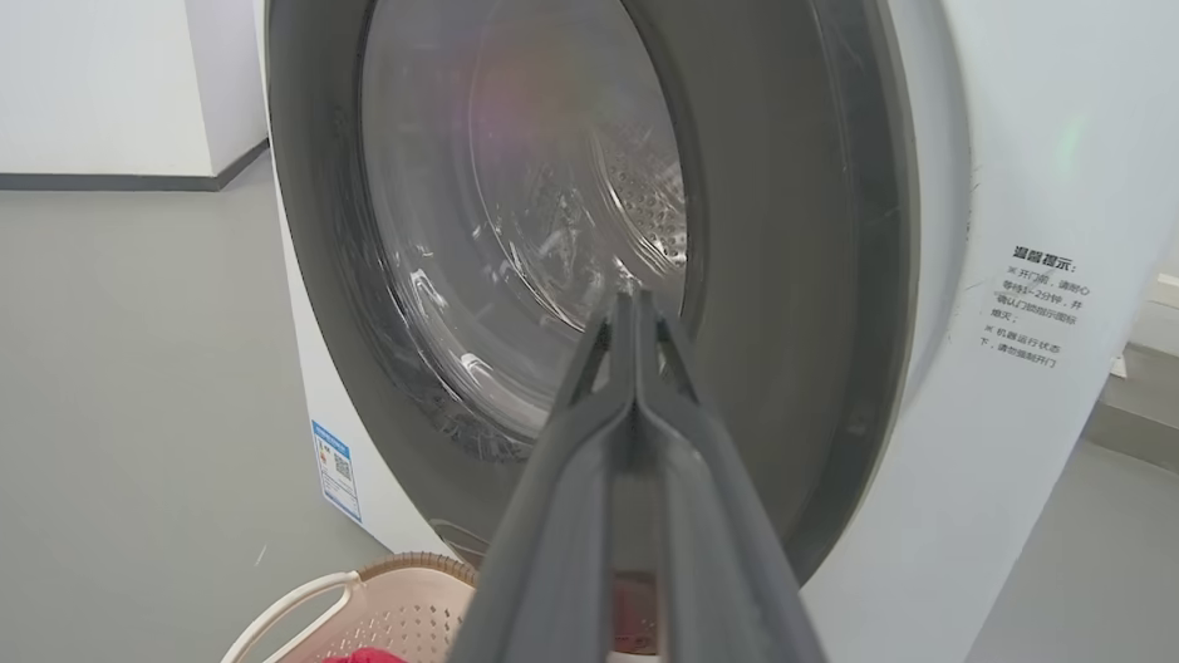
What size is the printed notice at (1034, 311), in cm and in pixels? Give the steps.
Actual span ≈ 4.7 cm
Edges: (1019, 359), (1054, 254)
Span in the image = √((1054 − 1019)² + (359 − 254)²) = 111 px
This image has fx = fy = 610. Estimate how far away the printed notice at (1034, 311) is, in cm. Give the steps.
Distance = focal length × actual span ÷ span in the image = 610 × 4.7 ÷ 111 = 25.8 cm
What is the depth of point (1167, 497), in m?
0.81
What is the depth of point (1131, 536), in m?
0.75
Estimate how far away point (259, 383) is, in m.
0.93
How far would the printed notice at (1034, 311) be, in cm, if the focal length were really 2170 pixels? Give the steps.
Distance = focal length × actual span ÷ span in the image = 2170 × 4.7 ÷ 111 = 91.9 cm
